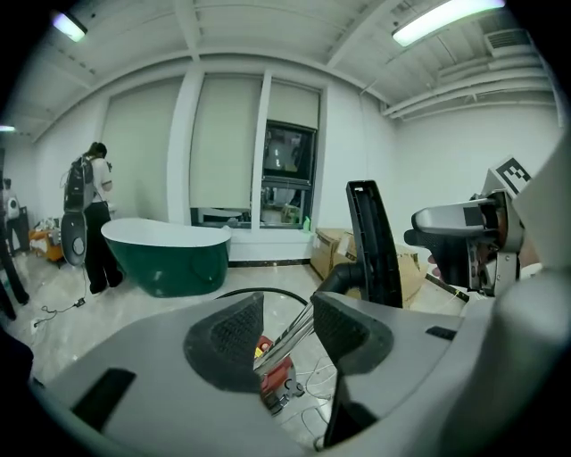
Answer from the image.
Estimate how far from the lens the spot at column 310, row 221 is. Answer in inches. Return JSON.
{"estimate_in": 70.3}
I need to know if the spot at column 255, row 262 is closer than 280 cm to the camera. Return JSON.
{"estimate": true}
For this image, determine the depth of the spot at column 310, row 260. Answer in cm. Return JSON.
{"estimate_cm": 178.3}
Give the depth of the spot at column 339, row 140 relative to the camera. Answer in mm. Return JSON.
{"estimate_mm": 1523}
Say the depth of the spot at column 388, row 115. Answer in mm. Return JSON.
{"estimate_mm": 1560}
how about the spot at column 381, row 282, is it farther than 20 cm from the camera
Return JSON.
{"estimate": false}
